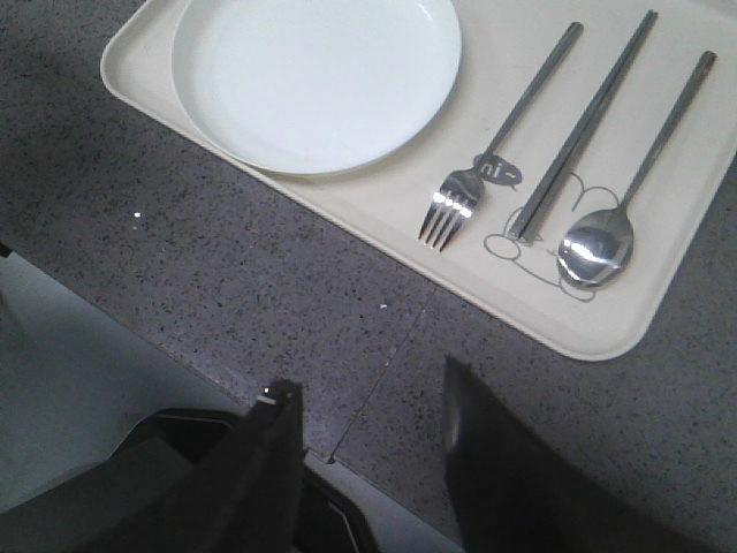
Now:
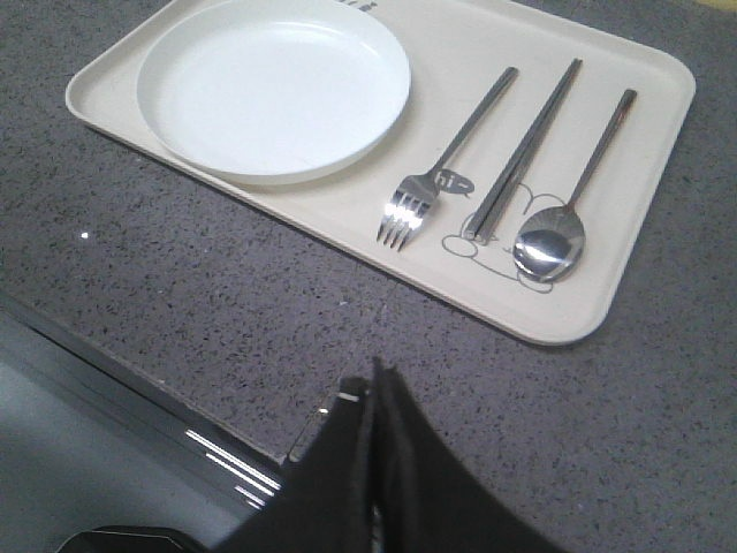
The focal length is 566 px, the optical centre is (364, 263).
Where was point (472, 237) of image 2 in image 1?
[516, 238]
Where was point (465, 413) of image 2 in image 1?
hidden
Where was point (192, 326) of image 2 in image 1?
[241, 326]
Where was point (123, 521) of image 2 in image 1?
[187, 403]
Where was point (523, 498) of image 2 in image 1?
hidden
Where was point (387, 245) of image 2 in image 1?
[429, 245]
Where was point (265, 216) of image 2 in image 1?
[306, 209]
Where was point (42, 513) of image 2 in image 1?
[115, 394]
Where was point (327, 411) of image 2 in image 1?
[368, 416]
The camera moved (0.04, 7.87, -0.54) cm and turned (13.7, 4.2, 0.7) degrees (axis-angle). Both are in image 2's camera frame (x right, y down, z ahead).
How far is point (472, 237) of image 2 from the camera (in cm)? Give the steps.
In image 1: (516, 238)
Lens distortion: small
Without the rotation = (516, 238) rotated by (-13.7, -4.2, -0.7) degrees = (475, 372)
Disparity in y = 372 - 237 = 135 px
Pixels from centre = 372 - 263 = 109 px
Depth = (focal length * move down - pixels from centre * move ahead) / disparity = (566 * 7.87 - 109 * (-0.54)) / 135 = (4454.42 - (-58.86)) / 135 = 4513.28 / 135 = 33.4 cm
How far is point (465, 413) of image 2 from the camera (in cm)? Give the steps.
In image 1: hidden, so can't triangulate
Depth ~ 28.2 cm
